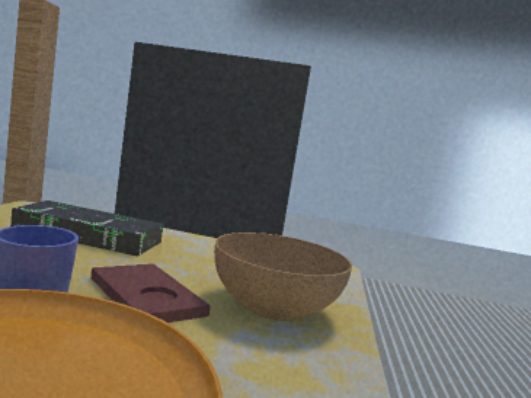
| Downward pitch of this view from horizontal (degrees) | 9 |
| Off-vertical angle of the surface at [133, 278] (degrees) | 90 |
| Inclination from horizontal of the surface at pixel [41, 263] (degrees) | 86 |
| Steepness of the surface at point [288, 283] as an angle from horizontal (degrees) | 84 |
